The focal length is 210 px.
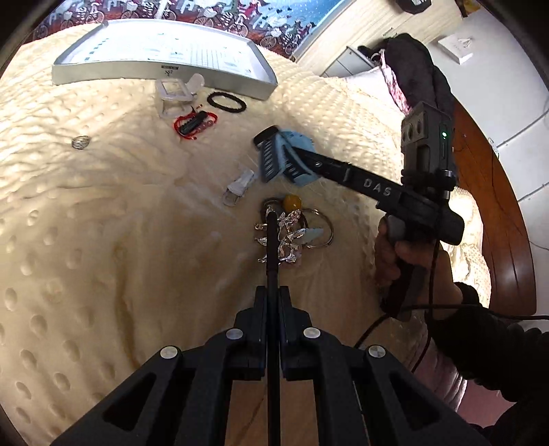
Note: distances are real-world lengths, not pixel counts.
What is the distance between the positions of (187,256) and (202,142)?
5.08 inches

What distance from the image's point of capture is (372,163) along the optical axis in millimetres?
348

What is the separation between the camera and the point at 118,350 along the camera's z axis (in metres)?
0.078

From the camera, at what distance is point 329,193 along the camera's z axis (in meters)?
0.246

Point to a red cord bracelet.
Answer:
[196, 125]

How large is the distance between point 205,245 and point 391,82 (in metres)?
1.095

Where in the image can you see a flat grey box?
(165, 55)

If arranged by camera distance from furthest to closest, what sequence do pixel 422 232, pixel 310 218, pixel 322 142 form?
1. pixel 322 142
2. pixel 310 218
3. pixel 422 232

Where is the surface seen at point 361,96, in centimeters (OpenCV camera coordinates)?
(36.2, -57.7, 65.1)

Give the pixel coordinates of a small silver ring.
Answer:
[81, 141]

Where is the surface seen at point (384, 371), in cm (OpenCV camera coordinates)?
(3.7, 4.3, 5.2)

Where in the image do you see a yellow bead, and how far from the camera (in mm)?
(292, 202), 190 mm

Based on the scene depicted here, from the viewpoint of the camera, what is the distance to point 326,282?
18.1 cm

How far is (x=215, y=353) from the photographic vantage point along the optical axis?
63 mm

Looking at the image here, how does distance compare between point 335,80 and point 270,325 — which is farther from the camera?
point 335,80

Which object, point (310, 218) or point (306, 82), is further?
point (306, 82)

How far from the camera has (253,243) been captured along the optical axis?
0.148 m

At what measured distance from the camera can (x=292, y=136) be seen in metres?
0.192

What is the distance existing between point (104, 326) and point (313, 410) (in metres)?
0.161

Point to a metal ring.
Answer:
(321,230)

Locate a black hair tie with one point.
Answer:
[226, 102]

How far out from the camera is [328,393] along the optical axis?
45 millimetres

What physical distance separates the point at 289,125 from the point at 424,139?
0.216m
